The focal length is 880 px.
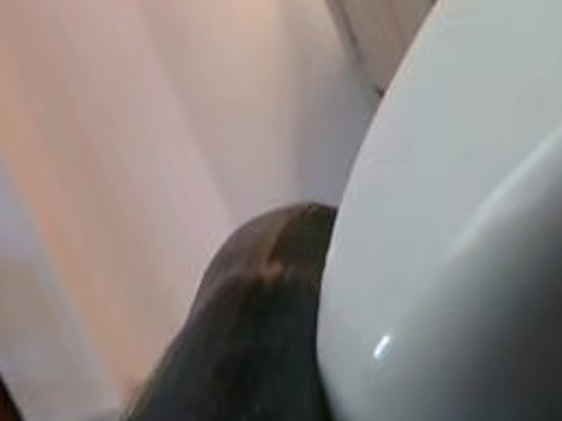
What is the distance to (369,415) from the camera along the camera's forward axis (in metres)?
0.059

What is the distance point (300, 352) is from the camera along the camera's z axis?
0.212 feet

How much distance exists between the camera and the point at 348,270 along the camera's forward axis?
63mm

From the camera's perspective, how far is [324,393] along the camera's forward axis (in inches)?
2.48

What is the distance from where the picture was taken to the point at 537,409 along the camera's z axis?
5.6cm
